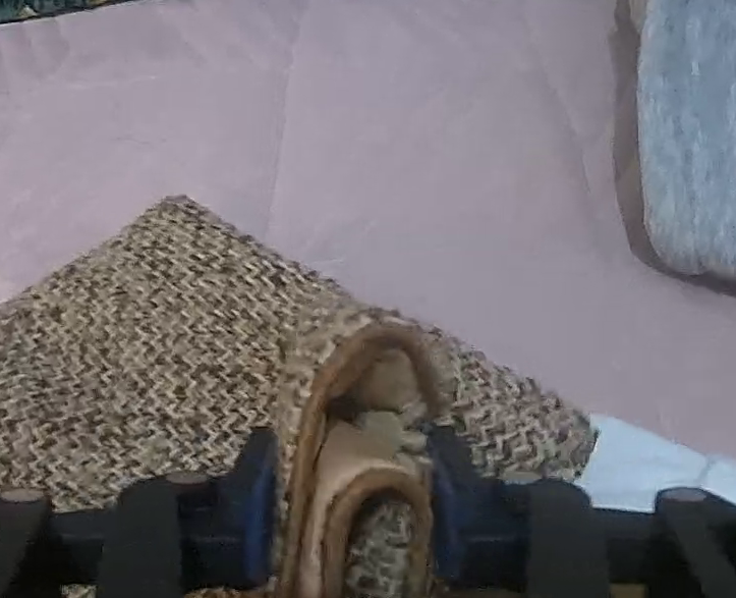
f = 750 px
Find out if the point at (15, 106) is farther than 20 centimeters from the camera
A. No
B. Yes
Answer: B.
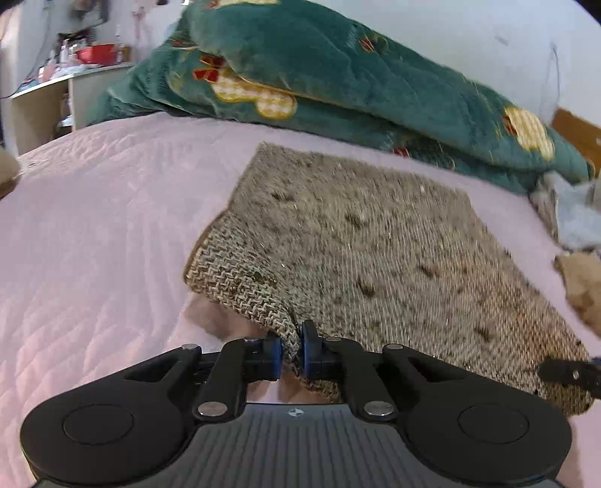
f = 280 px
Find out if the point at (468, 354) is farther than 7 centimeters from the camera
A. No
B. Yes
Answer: B.
